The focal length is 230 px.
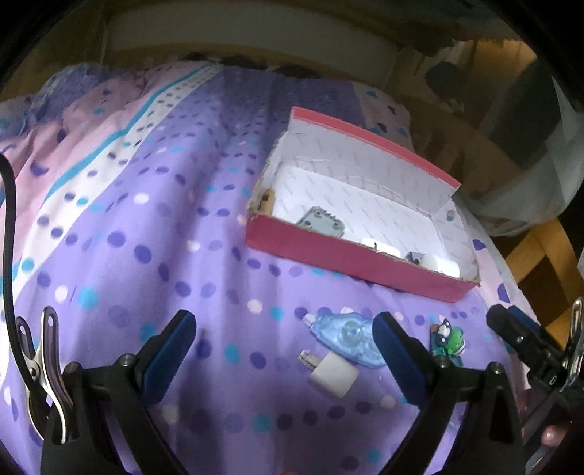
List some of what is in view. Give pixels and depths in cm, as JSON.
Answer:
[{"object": "white plug adapter", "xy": [332, 372], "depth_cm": 13.7}, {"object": "blue correction-tape dispenser", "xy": [346, 338], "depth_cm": 16.6}, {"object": "pink box", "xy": [350, 255], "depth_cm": 19.2}]

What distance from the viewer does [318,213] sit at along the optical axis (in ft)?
0.835

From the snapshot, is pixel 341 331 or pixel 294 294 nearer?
pixel 341 331

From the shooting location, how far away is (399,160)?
0.882ft

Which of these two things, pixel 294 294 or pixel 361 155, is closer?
pixel 294 294

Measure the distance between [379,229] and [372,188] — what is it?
8.3cm

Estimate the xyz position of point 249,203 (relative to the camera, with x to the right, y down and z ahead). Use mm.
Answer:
(-29, -38, 187)

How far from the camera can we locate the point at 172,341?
8.2cm

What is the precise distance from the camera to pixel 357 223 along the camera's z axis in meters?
0.269

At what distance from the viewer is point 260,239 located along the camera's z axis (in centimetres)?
20.1

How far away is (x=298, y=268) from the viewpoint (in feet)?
0.694

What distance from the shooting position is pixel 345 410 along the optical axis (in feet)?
0.433

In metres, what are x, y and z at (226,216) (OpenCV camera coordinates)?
(-0.056, -0.031, 0.212)

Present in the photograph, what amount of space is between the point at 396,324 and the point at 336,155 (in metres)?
0.260

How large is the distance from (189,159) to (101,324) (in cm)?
18.8

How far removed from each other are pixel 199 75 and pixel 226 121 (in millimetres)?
277

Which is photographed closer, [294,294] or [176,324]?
[176,324]

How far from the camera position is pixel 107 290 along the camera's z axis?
11.2 cm
